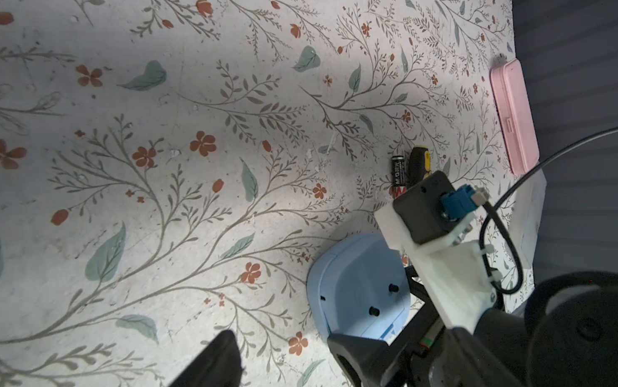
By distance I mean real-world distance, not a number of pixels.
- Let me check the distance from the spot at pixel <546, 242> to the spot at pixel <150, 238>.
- 71.9 cm.
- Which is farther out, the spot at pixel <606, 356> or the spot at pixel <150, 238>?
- The spot at pixel <150, 238>.
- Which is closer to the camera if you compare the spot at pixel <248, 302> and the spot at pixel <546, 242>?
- The spot at pixel <248, 302>.
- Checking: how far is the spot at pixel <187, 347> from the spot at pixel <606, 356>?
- 20.7 cm.
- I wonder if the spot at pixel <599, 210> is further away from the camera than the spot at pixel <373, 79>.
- Yep.
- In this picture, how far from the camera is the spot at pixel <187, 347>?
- 19.4 cm.
